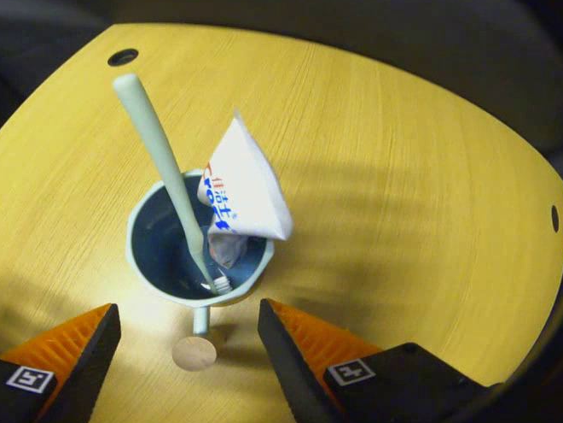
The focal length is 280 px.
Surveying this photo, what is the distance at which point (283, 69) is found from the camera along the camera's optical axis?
13.27 inches

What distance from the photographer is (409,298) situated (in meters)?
0.248

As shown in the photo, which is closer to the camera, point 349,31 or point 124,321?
point 124,321

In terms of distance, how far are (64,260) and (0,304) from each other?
0.120 metres

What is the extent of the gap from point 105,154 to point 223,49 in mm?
257

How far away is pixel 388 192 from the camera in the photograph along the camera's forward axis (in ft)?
0.925

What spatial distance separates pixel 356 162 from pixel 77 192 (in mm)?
306

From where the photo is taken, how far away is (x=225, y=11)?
332 millimetres

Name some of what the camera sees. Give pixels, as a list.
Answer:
- toothpaste tube [244, 191]

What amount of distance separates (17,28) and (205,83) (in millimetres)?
577

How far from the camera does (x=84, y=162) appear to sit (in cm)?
24.0

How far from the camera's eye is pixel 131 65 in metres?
0.314

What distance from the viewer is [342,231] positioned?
10.35 inches

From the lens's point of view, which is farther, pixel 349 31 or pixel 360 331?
pixel 349 31

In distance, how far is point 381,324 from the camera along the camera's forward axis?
23.7 cm

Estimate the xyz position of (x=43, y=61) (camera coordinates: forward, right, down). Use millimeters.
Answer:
(399, -574, -455)

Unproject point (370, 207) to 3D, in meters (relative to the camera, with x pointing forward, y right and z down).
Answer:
(0.275, 0.094, -0.004)
